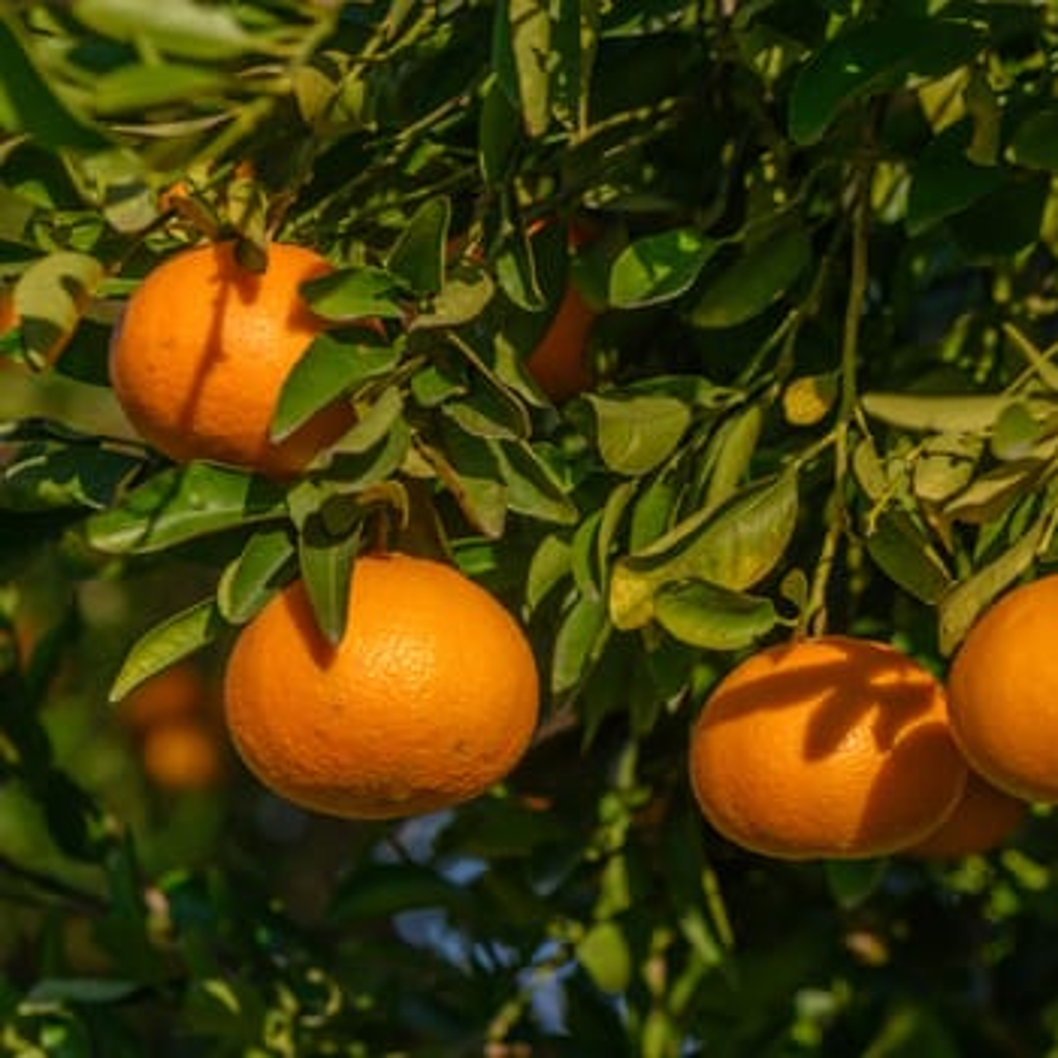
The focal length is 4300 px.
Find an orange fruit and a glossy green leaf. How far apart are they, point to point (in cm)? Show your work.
Orange fruit: at (385, 693), depth: about 96.3 cm
Glossy green leaf: at (182, 509), depth: about 99.7 cm
Difference across the image: about 6.5 cm
Depth difference = 99.7 - 96.3 = 3.4 cm
Straight-line distance = sqrt(difference across the image^2 + depth difference^2) = sqrt(6.5^2 + 3.4^2) = 7.3 cm
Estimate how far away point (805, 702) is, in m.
0.994
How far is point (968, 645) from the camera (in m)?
0.955
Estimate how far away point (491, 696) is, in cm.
98.1
